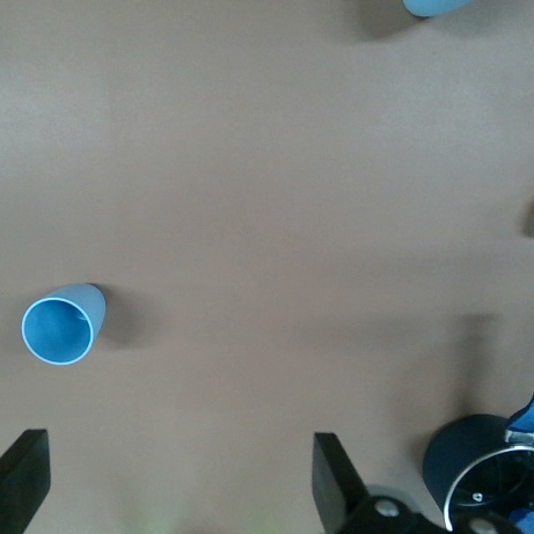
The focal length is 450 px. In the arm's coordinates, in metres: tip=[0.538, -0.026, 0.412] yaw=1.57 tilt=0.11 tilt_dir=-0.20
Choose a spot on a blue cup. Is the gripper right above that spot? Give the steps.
Blue cup: pixel (59, 329)
Going straight down, the gripper lands at: (210, 253)
Error right in the picture ≈ -0.183 m
Error up in the picture ≈ -0.085 m
Picture right, in the arm's axes = (cos(yaw), sin(yaw)) = (cos(1.57), sin(1.57)) = (0.001, 1.000)
Picture up, in the arm's axes = (-sin(yaw), cos(yaw)) = (-1.000, 0.001)
Move = error right × picture right + error up × picture up = -0.183 × (0.001, 1.000) + (-0.085) × (-1.000, 0.001) = (0.085, -0.183) m
New position = tip + move = (0.538, -0.026) + (0.085, -0.183) = (0.623, -0.209) m
Distance to move = √(0.085² + (-0.183)²) = 0.202 m
Lined up (within 0.02 m)? 0.202 ≥ 0.02, so no
